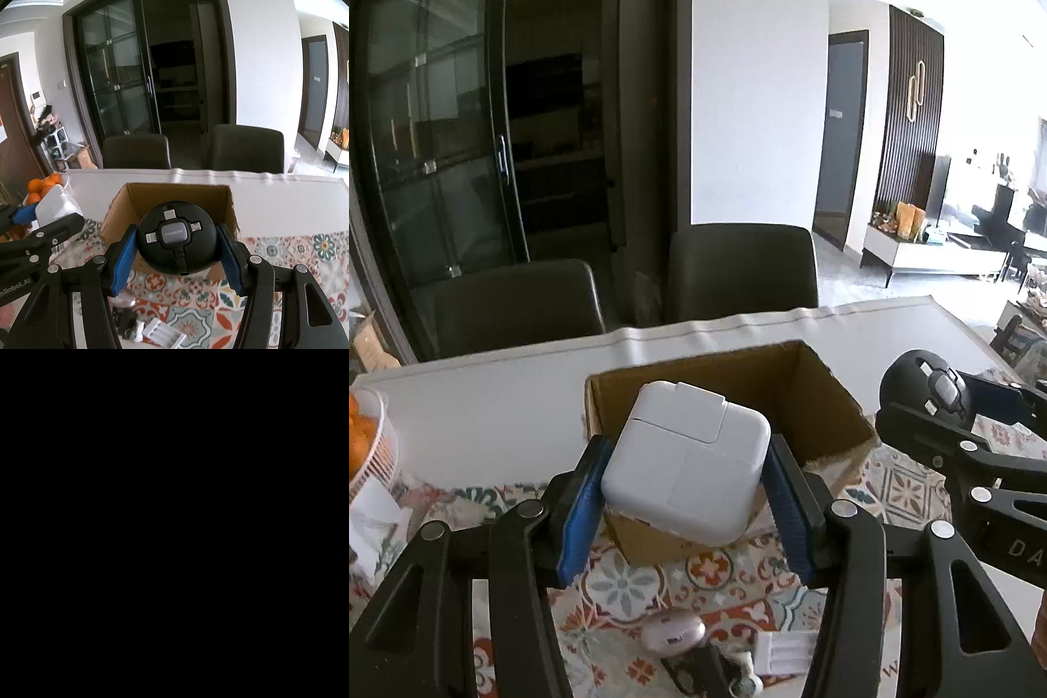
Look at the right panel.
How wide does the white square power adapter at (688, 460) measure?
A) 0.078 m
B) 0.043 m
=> B)
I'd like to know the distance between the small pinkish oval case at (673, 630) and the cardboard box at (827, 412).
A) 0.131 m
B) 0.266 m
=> B)
